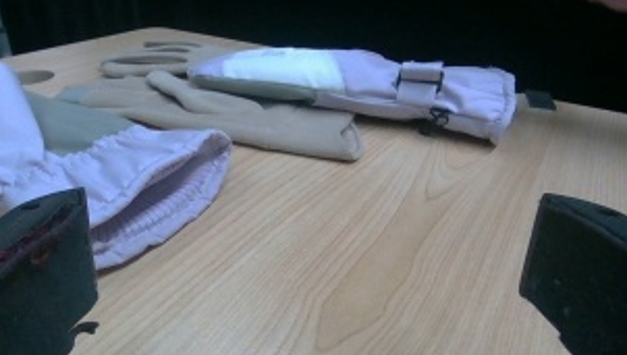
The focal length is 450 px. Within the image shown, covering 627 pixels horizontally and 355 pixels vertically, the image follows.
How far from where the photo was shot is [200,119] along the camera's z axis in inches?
12.56

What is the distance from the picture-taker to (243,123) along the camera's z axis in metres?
0.320

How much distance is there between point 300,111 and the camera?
0.343m

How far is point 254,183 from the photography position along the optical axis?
0.267 meters

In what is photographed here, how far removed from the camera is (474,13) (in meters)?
0.518

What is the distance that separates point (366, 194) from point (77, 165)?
0.157 meters

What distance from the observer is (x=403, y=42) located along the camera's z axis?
0.575 metres

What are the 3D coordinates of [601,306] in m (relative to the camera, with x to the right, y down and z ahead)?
(0.046, 0.021, 0.077)

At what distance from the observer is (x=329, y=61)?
35.0cm

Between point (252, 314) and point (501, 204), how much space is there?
0.538 ft

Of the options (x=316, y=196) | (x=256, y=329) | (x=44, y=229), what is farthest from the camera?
(x=316, y=196)

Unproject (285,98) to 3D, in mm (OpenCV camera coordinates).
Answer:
(-22, -59, 344)

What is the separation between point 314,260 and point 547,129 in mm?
252

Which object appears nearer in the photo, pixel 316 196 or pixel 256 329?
pixel 256 329

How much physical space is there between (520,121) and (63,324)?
37.8 cm

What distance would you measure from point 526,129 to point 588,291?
0.316 meters

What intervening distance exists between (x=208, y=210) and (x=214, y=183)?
1.5cm

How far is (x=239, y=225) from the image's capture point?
0.229 m

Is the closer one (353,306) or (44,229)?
(44,229)

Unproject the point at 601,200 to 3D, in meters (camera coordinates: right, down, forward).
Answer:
(0.165, 0.014, 0.277)

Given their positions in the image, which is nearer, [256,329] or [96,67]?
[256,329]

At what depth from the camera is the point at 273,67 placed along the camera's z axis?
1.129 ft

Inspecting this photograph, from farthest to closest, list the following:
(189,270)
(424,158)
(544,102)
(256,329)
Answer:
(544,102)
(424,158)
(189,270)
(256,329)
